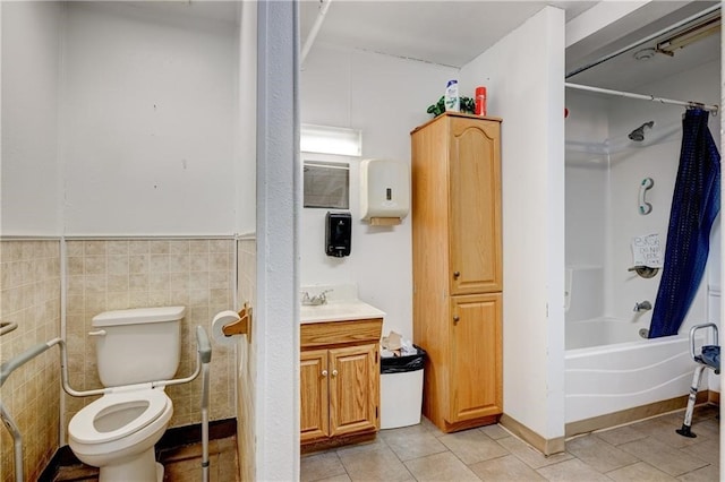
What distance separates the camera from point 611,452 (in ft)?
6.98

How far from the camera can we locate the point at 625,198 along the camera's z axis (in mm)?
3402

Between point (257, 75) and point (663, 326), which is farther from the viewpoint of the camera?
point (663, 326)

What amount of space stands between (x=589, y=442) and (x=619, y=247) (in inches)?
77.2

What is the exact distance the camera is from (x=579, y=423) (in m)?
2.29

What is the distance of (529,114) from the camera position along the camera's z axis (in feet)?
7.41

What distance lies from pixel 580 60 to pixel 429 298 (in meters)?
2.03

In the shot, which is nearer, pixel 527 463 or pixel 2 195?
pixel 2 195

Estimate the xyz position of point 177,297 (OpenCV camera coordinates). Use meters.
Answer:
(-1.13, 0.34, 2.28)

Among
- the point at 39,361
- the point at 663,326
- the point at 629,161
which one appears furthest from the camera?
the point at 629,161

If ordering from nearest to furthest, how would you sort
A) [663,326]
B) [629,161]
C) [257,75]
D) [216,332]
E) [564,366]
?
[257,75] → [216,332] → [564,366] → [663,326] → [629,161]

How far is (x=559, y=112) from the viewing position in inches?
84.8

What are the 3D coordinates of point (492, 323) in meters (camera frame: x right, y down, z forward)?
(0.85, 0.54, 2.47)

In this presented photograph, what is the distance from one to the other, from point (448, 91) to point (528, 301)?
1.43 meters

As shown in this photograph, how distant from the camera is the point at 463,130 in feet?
7.86

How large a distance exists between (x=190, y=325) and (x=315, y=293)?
0.79 metres

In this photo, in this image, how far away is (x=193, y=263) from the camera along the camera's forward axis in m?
2.32

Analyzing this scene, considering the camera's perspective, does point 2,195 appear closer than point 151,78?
Yes

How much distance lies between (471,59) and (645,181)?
6.14 feet

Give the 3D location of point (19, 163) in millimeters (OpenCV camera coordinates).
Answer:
(-1553, -352, 1700)

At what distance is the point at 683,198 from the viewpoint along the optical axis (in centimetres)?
265

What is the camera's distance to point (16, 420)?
63.5 inches

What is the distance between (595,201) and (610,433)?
2.06 m
